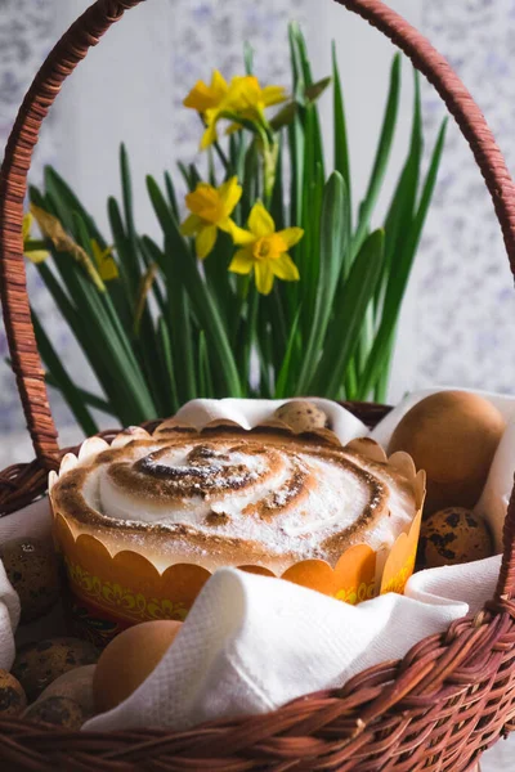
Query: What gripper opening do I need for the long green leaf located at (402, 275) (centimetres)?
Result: 1 centimeter
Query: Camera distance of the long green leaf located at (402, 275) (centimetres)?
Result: 77 centimeters
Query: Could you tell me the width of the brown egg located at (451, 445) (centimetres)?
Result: 5 centimeters
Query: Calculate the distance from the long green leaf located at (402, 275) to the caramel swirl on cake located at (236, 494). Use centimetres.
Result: 33 centimeters
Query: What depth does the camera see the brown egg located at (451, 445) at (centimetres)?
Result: 55 centimeters
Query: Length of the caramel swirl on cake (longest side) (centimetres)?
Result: 13 centimeters
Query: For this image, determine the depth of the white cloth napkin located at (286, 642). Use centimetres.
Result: 40 centimeters
